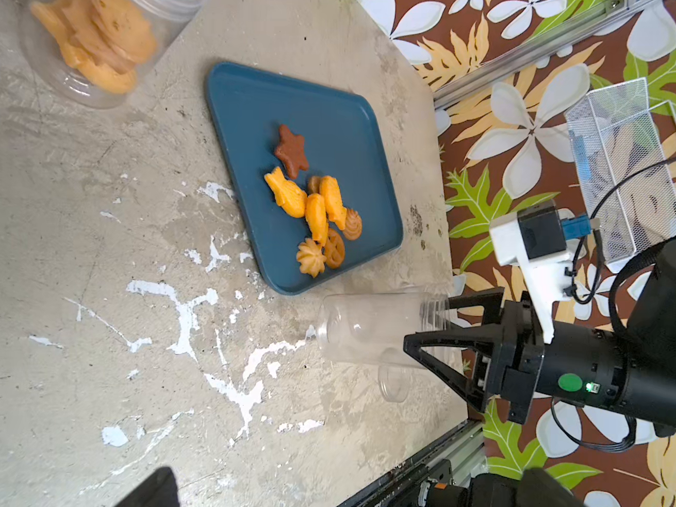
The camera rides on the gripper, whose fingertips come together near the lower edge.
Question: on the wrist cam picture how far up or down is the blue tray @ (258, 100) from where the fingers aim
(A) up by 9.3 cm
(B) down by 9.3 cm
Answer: (A) up by 9.3 cm

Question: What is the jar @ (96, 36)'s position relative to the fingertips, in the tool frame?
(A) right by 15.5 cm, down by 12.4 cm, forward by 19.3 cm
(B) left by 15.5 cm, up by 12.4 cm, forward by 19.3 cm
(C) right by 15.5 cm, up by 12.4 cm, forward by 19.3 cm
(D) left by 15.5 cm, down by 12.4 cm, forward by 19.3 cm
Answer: (B) left by 15.5 cm, up by 12.4 cm, forward by 19.3 cm

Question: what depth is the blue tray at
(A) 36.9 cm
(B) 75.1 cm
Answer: (A) 36.9 cm

